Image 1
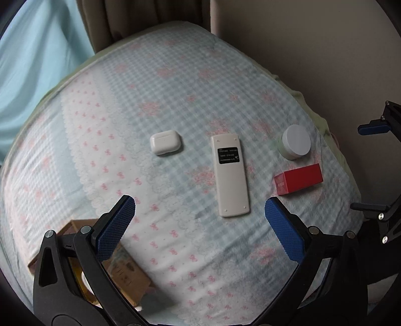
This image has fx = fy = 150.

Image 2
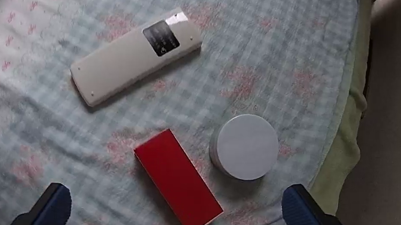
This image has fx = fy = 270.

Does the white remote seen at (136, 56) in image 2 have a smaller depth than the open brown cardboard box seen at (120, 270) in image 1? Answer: Nope
